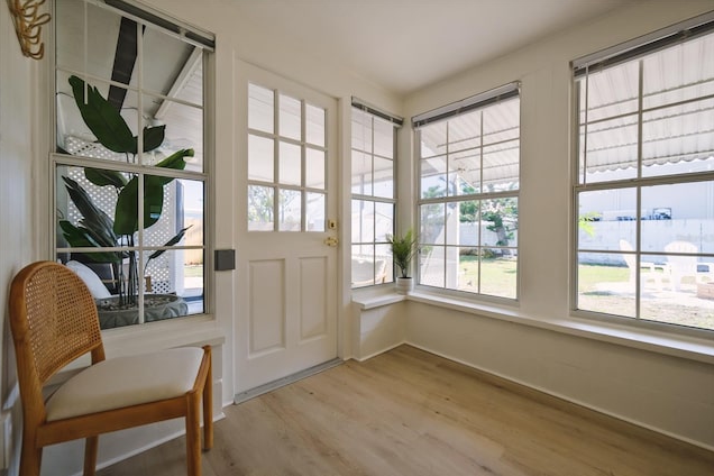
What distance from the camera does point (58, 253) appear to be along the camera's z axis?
1.35 meters

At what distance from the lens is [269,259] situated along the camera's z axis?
2090mm

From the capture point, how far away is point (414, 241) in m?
2.98

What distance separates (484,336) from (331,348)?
4.22ft

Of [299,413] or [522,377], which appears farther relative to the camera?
[522,377]

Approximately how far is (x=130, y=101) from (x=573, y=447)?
301 cm

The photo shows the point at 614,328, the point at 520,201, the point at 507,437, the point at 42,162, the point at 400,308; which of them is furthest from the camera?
the point at 400,308

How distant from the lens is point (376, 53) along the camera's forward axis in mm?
2297

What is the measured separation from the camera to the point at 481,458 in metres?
1.40

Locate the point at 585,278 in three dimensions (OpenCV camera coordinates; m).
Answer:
(1.64, 0.29, 2.02)

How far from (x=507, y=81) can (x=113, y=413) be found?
3099 mm

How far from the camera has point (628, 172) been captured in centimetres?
186

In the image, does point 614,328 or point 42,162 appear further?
point 614,328

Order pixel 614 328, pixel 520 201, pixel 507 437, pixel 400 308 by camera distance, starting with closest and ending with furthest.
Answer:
1. pixel 507 437
2. pixel 614 328
3. pixel 520 201
4. pixel 400 308

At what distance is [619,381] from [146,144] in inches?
123

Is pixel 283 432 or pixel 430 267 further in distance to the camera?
pixel 430 267

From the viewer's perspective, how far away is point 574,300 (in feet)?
6.71

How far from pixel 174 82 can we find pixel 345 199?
1.40 meters

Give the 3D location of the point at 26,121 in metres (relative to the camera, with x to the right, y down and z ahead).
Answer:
(-1.34, -0.47, 1.14)

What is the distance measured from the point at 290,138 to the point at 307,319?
1.44 meters

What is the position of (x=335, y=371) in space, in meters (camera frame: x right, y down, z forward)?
(-0.18, 1.08, 2.30)

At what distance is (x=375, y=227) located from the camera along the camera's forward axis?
2.92 metres

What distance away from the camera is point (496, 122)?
2.46m
